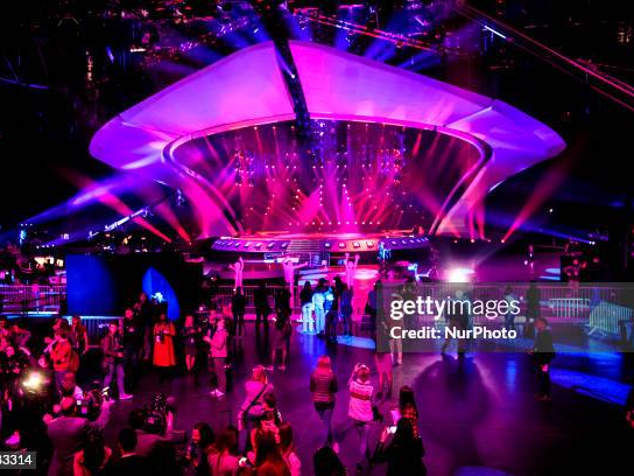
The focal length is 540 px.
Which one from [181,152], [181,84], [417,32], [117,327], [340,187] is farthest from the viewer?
[340,187]

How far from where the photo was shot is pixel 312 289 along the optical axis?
1487 centimetres

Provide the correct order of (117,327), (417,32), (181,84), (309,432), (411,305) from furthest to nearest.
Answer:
(181,84)
(417,32)
(411,305)
(117,327)
(309,432)

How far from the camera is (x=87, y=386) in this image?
378 inches

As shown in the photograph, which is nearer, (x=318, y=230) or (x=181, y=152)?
(x=181, y=152)

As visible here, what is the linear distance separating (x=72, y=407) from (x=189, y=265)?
757cm

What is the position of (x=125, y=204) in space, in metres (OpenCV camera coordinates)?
(-10.51, -1.82, 29.41)

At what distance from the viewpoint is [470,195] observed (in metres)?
28.8

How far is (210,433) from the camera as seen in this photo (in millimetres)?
4863

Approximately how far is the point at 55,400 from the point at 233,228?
88.9ft

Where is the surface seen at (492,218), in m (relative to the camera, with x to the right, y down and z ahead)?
(9.96, -1.09, 30.63)

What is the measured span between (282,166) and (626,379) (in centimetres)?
2581

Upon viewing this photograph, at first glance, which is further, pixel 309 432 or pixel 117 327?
pixel 117 327

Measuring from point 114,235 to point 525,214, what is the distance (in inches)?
859

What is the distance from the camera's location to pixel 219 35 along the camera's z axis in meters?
16.2

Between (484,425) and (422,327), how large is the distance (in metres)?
4.99

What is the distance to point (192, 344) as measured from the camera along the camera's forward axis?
1249 centimetres

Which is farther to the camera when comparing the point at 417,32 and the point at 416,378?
the point at 417,32

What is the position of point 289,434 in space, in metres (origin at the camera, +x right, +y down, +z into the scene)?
(-0.24, 1.75, 4.80)

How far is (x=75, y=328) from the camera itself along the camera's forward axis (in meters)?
9.74

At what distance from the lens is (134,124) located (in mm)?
21001

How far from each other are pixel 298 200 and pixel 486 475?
98.9 ft

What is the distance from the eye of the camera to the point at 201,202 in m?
32.4
